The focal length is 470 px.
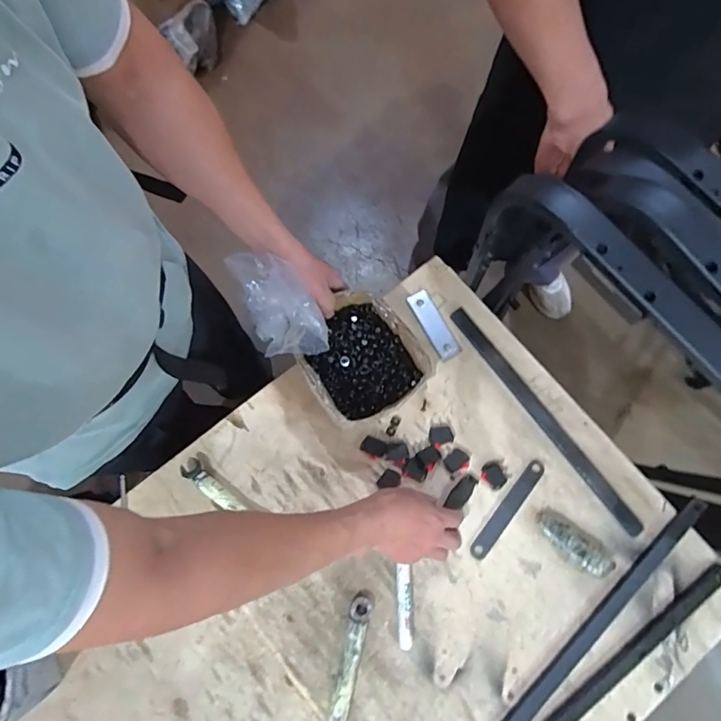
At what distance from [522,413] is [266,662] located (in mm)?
453

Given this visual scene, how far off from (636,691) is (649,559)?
0.154m

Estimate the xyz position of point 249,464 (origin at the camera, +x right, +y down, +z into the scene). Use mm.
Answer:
(-150, 141, 636)

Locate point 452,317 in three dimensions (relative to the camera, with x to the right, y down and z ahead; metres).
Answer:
(0.133, -0.062, 0.684)

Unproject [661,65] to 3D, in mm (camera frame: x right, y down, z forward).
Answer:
(326, -320, 512)

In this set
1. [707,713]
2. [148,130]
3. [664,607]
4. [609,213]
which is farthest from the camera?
[707,713]

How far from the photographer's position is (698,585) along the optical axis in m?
0.598

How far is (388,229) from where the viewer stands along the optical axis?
1.652m

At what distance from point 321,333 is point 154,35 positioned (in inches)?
12.43

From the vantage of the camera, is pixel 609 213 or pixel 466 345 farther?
pixel 466 345

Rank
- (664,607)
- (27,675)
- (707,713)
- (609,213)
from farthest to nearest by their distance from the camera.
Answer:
(707,713), (664,607), (27,675), (609,213)

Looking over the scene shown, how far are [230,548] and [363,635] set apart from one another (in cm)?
31.2

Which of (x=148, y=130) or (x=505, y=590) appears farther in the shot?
(x=505, y=590)

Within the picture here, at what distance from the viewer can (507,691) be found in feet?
1.886

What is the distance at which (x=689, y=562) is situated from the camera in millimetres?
622

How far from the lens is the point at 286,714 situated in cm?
56.7

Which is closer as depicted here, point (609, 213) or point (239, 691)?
point (609, 213)

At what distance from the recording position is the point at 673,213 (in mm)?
343

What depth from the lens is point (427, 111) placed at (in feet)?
6.268

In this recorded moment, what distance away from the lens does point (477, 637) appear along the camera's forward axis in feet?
1.925

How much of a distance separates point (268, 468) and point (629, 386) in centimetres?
138.4

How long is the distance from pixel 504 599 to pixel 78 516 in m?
0.516

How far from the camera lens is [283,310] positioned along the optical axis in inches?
23.33
